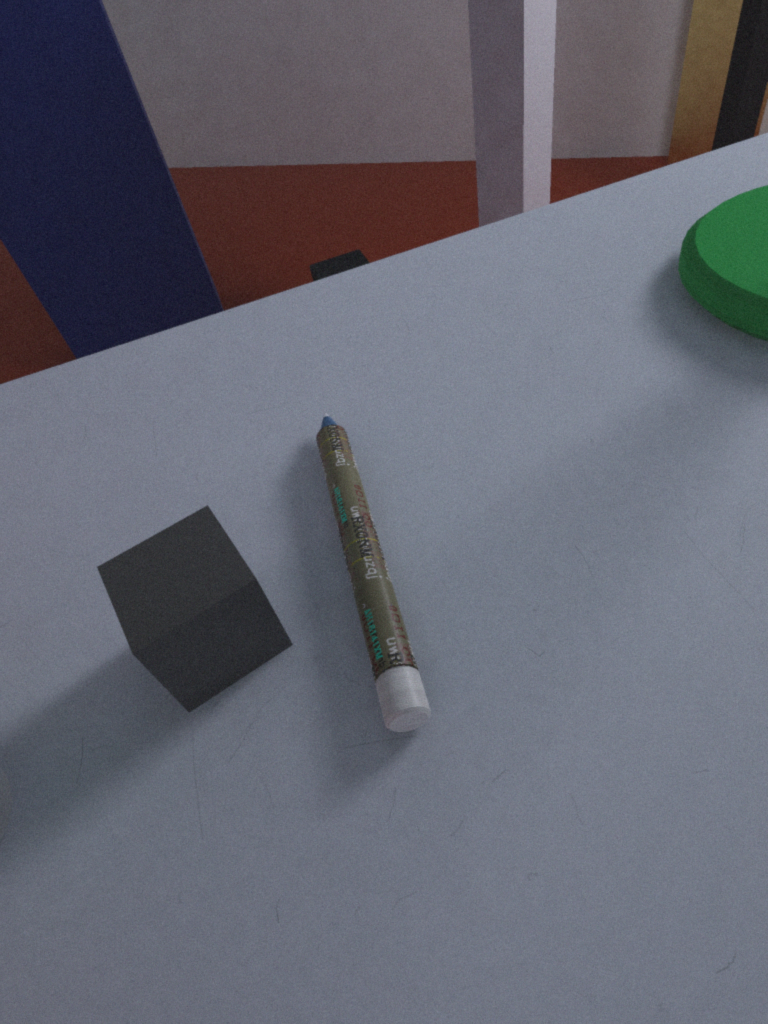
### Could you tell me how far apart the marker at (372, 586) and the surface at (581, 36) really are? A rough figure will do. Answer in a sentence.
That's roughly 3.02 m.

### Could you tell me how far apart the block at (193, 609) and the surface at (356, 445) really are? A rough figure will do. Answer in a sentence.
That's roughly 0.11 m.

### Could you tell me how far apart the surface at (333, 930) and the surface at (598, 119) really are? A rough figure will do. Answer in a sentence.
That's roughly 3.15 m.

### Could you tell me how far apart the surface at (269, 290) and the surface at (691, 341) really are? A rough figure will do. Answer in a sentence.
That's roughly 2.33 m.

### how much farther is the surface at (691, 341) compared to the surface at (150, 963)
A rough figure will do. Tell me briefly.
Roughly 0.12 m farther from the camera.

